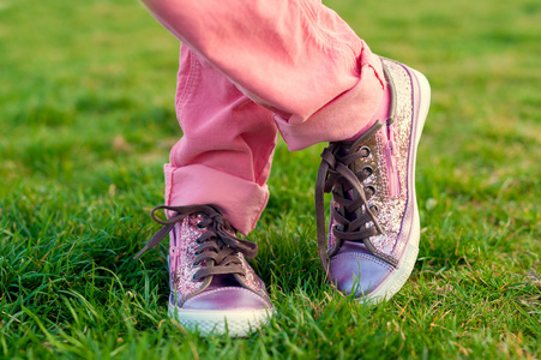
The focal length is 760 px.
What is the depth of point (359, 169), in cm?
55.2
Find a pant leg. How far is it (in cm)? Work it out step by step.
Location: (220, 147)
Edges: (188, 48), (244, 233)
Size in pixels = √((244 − 188)² + (233 − 48)²) = 193 px
Actual size ≈ 14.3 cm
Depth = focal length × actual size ÷ size in pixels = 760 × 14.3 ÷ 193 = 56.3 cm
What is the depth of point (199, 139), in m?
0.55
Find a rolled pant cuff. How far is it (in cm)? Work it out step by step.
Location: (340, 112)
Edges: (288, 147), (384, 79)
Size in pixels = √((384 − 288)² + (147 − 79)²) = 118 px
Actual size ≈ 8.0 cm
Depth = focal length × actual size ÷ size in pixels = 760 × 8.0 ÷ 118 = 51.5 cm
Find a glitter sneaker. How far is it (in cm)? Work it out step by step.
Location: (376, 196)
Edges: (356, 297), (400, 64)
Size in pixels = √((400 − 356)² + (297 − 64)²) = 237 px
Actual size ≈ 17.3 cm
Depth = focal length × actual size ÷ size in pixels = 760 × 17.3 ÷ 237 = 55.5 cm
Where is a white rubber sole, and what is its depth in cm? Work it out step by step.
Location: (416, 231)
Edges: (390, 298), (426, 79)
Size in pixels = √((426 − 390)² + (298 − 79)²) = 222 px
Actual size ≈ 15.8 cm
Depth = focal length × actual size ÷ size in pixels = 760 × 15.8 ÷ 222 = 54.1 cm
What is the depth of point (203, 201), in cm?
56.9
